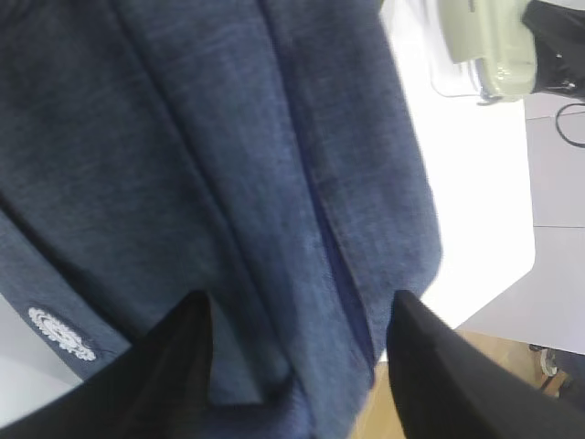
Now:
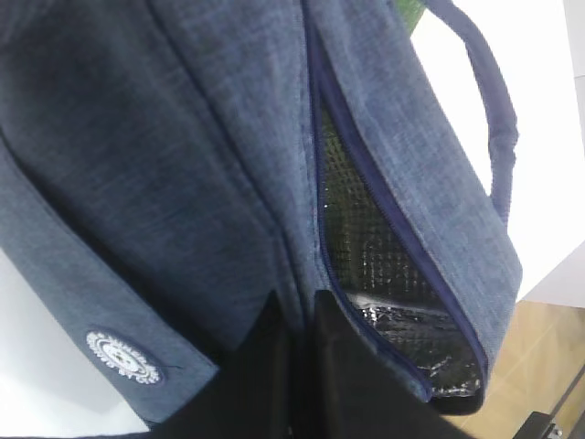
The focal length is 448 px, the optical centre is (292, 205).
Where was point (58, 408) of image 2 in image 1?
out of view
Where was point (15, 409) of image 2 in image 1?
out of view
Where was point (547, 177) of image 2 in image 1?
[492, 206]
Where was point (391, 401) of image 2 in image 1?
on the gripper
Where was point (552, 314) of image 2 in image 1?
[503, 346]
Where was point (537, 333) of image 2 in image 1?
hidden
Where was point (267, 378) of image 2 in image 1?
on the gripper
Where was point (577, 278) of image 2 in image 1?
[524, 311]
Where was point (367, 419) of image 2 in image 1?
on the gripper
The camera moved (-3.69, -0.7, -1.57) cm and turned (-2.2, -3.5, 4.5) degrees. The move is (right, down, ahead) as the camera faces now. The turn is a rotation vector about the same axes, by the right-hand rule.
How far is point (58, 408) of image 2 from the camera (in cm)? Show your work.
Match in image 1: out of view, so can't triangulate
Depth ≈ 23.0 cm
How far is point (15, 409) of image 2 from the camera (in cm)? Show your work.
Match in image 1: out of view, so can't triangulate
Depth ≈ 21.8 cm
